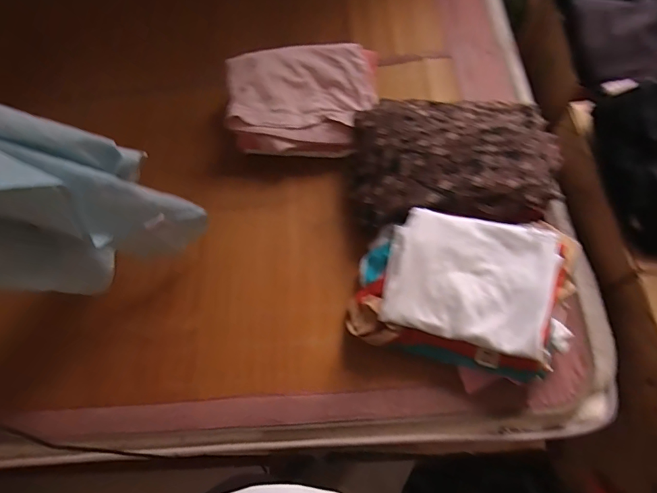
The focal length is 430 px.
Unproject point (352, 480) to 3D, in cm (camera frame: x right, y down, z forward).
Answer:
(5.8, 57.6, 105.7)

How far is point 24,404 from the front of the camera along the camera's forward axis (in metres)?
0.731

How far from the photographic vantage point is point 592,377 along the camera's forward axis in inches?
24.93

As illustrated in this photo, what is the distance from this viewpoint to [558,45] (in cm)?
86.9

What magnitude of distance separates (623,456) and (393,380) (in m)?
0.387

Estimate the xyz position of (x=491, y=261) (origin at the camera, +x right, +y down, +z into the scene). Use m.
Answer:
(0.241, 0.022, 0.634)

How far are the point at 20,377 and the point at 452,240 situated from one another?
76.2 centimetres

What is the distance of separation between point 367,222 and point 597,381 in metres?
0.416

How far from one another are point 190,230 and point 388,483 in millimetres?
815

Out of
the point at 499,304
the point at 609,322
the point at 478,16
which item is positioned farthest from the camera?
the point at 478,16

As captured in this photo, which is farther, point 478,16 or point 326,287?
point 478,16

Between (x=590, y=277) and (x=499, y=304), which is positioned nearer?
(x=499, y=304)

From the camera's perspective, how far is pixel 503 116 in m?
0.716

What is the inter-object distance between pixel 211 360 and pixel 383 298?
0.990 feet

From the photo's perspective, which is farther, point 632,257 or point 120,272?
point 120,272

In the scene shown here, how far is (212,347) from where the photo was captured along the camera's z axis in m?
0.711

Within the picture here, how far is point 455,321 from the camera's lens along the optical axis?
0.617m

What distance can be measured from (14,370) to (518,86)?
42.37 inches

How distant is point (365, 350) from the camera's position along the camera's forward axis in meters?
0.691

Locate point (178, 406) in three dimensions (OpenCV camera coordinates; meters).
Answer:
(-0.238, 0.254, 0.683)

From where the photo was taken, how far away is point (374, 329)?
0.641 metres

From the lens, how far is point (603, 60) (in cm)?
77.8

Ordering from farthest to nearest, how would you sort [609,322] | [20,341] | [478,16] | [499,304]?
[478,16], [20,341], [609,322], [499,304]
